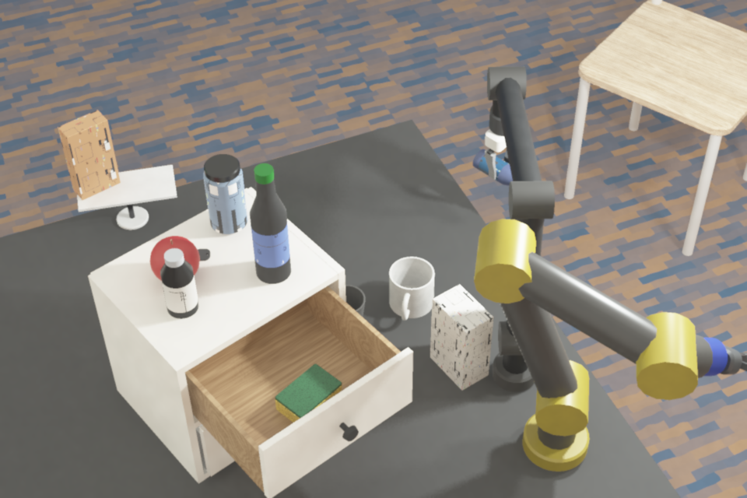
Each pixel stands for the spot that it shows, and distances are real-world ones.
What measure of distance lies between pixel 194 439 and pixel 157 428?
0.154 metres

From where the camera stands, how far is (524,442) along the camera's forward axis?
7.168 ft

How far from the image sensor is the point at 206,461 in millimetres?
2129

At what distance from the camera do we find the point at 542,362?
200.2cm

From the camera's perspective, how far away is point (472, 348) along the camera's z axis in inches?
87.75

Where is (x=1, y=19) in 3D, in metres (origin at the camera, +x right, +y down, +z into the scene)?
(-1.275, -0.787, 4.213)

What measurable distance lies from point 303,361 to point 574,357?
1.808 feet

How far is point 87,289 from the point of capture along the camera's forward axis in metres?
2.489

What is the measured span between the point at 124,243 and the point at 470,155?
4.626 ft

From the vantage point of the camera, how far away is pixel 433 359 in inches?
92.58

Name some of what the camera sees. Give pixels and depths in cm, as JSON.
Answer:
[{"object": "sponge", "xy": [307, 393], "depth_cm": 204.7}, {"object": "bottle", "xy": [179, 285], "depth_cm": 195.9}]

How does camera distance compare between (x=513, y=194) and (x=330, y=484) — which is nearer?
(x=513, y=194)

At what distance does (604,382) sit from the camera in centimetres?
309.1

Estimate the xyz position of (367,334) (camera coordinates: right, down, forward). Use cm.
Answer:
(-1.0, 14.3, 206.5)

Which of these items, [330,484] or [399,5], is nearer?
[330,484]

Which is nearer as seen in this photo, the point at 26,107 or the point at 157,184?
the point at 157,184

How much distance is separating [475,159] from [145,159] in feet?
4.815

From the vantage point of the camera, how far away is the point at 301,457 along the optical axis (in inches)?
76.33
